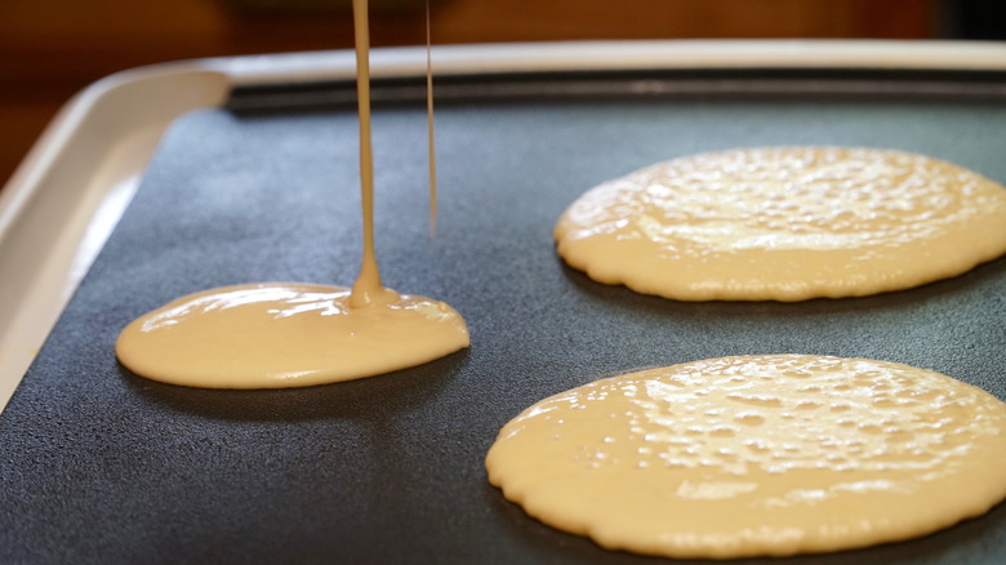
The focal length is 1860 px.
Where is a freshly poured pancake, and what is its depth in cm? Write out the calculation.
Location: (286, 336)
Endpoints: (116, 346), (464, 330)
Apparent span = sqrt((464 - 116)^2 + (346 - 330)^2) = 348 px
Physical span ≈ 9.3 cm
Depth = focal length * physical span / apparent span = 1860 * 9.3 / 348 = 49.7 cm
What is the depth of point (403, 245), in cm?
56.5
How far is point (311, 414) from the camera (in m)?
0.47
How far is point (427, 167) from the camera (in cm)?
63.1
